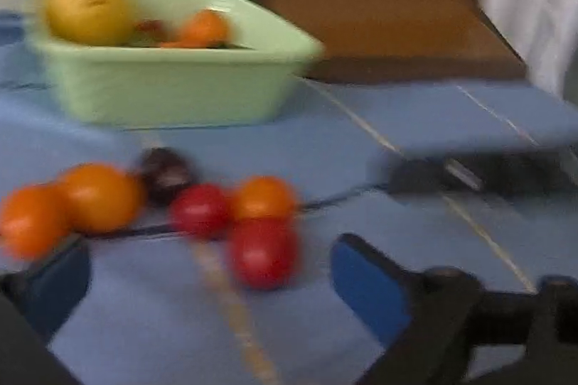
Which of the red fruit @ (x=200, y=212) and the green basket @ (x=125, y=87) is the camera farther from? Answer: green basket
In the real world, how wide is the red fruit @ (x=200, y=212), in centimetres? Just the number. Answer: 2.5
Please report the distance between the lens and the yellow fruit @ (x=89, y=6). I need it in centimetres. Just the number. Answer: 35.1
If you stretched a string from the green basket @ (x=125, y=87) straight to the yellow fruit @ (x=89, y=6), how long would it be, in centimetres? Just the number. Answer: 10.0
